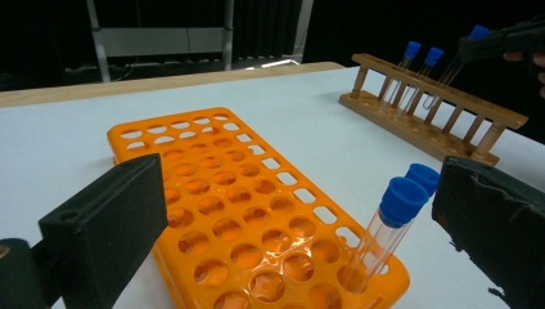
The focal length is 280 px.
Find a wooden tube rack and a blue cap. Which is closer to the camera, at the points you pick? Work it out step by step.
Wooden tube rack: at (429, 138), depth: about 40.5 cm
Blue cap: at (405, 196), depth: about 12.1 cm
Comparison: 12.1 < 40.5
Answer: blue cap
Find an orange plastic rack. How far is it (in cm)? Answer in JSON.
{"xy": [255, 247], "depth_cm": 17.2}
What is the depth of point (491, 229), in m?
0.067
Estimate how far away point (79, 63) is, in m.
1.863
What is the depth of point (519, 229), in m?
0.061
